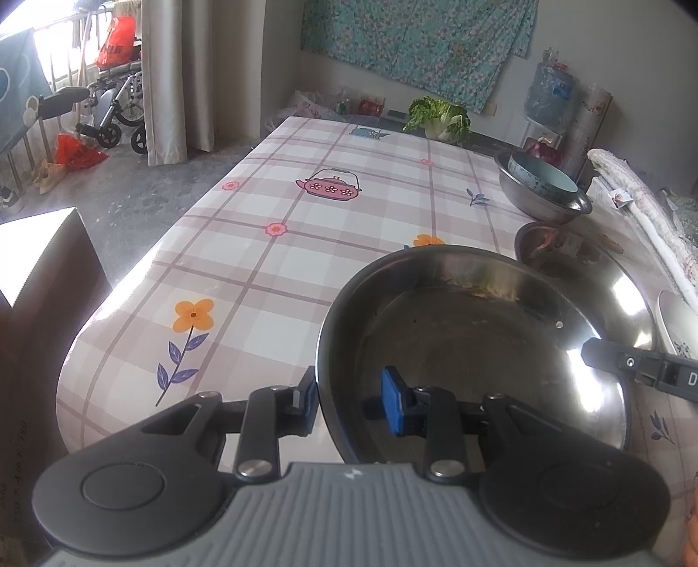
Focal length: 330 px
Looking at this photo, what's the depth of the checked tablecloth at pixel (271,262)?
approx. 0.266 meters
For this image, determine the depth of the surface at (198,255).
approx. 0.260 meters
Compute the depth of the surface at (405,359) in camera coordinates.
approx. 0.180 meters
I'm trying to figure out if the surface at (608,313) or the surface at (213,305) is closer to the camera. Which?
the surface at (213,305)
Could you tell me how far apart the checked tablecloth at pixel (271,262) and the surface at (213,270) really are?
approx. 0.049 meters
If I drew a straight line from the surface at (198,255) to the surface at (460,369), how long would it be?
approx. 0.227 meters
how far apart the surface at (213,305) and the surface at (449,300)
approx. 0.168 meters
